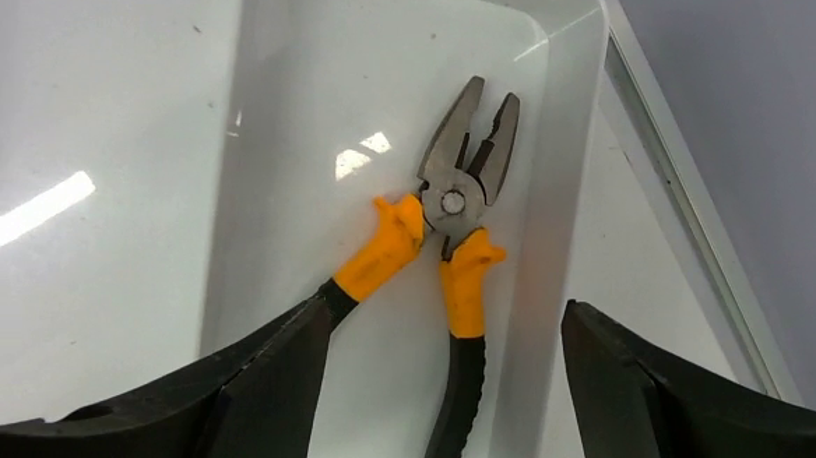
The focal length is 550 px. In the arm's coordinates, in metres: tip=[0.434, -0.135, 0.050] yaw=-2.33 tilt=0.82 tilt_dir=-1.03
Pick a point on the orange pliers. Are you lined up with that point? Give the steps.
Orange pliers: pixel (449, 204)
Where the gripper would land, going straight down: (412, 289)
Gap right in the image ≈ 0.010 m
Gap up in the image ≈ 0.029 m
Image right, in the arm's axes = (cos(yaw), sin(yaw)) = (cos(-2.33), sin(-2.33)) = (-0.688, -0.725)
Image up, in the arm's axes = (-sin(yaw), cos(yaw)) = (0.725, -0.688)
Move = gap right * image right + gap up * image up = 0.010 * (-0.688, -0.725) + 0.029 * (0.725, -0.688) = (0.014, -0.027) m
Goal = tip + move = (0.434, -0.135) + (0.014, -0.027) = (0.448, -0.162) m
Length of the move = sqrt(0.014^2 + (-0.027)^2) = 0.030 m
Lined up (within 0.02 m)? 0.030 >= 0.02, so no
